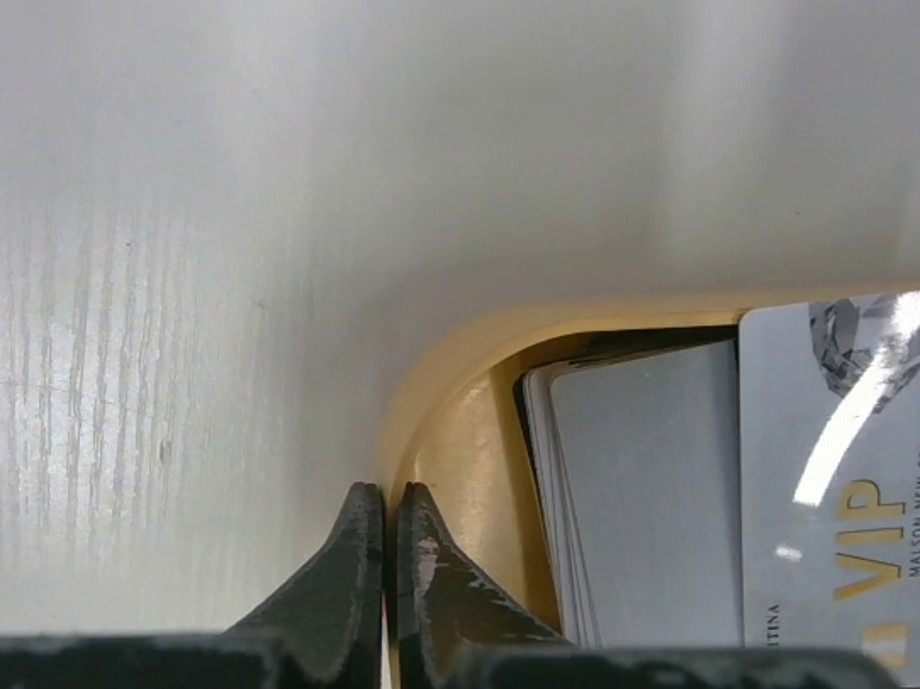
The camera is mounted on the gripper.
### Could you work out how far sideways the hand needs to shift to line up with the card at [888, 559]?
10 cm to the right.

